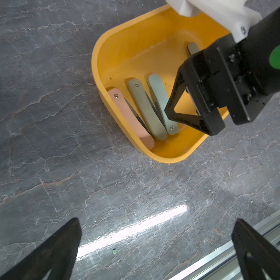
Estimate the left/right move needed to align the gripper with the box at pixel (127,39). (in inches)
From here, 1.3in left.
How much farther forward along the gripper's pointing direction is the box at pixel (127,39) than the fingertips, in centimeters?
17.7cm in the pointing direction.
